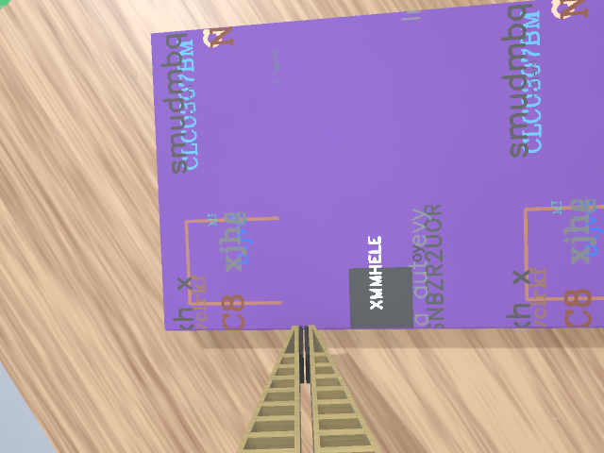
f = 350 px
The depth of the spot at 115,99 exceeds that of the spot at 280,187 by 2.7 centimetres.
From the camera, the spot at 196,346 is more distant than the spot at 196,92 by 2.5 centimetres.
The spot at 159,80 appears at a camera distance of 15.4 centimetres.
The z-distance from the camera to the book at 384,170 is 14.7 centimetres.
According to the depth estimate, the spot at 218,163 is 15.3 centimetres from the camera.
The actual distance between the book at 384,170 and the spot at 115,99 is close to 13.9 centimetres.
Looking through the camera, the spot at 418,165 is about 14.5 centimetres away.
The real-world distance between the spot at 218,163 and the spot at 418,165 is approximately 8.5 centimetres.
